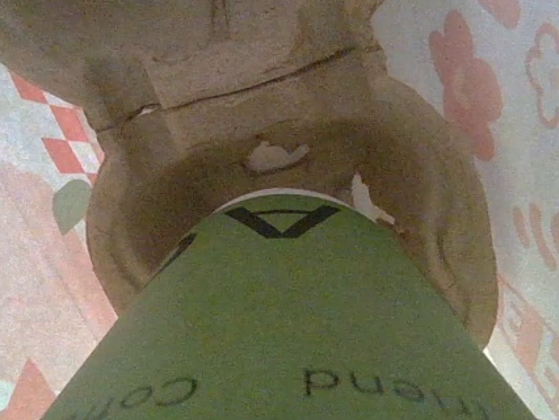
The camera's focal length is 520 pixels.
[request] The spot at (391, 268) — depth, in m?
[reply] 0.096 metres
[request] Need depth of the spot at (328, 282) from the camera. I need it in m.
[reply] 0.083 metres
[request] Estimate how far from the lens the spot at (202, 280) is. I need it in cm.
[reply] 8.6 centimetres
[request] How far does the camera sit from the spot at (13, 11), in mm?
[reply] 114 millimetres
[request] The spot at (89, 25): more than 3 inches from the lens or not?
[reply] yes
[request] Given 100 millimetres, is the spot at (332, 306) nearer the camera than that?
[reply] yes
